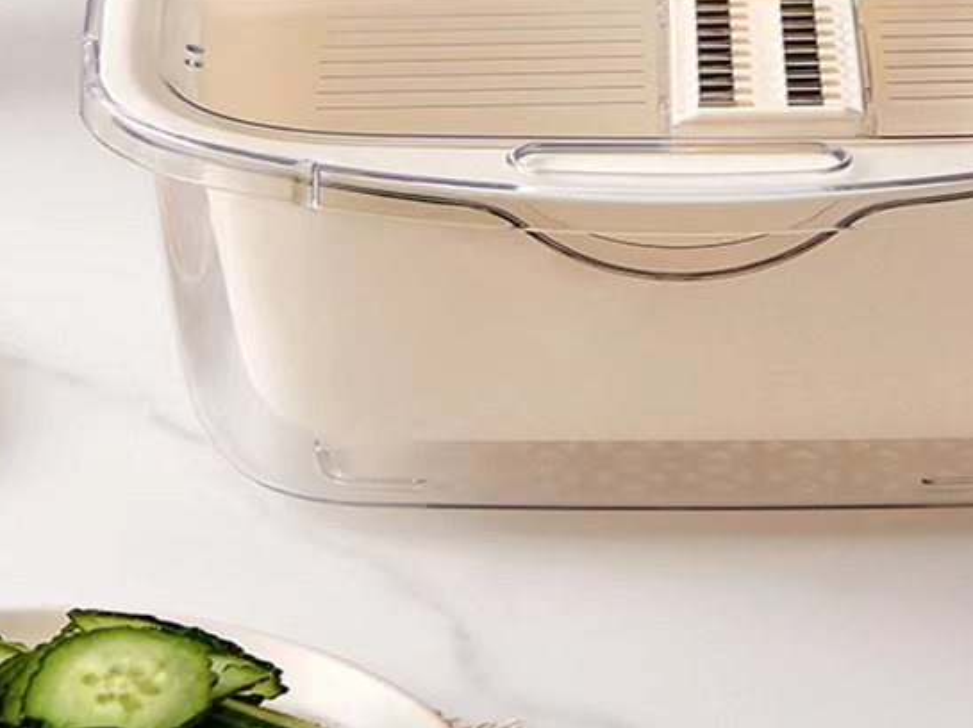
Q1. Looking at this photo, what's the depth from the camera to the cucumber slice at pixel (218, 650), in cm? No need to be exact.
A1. 74 cm.

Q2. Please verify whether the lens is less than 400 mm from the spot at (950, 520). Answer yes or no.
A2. No.

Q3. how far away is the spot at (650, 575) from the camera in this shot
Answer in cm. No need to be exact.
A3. 86 cm.

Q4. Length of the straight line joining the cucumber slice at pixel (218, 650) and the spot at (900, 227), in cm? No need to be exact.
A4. 19 cm.

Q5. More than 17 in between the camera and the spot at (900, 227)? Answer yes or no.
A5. Yes.

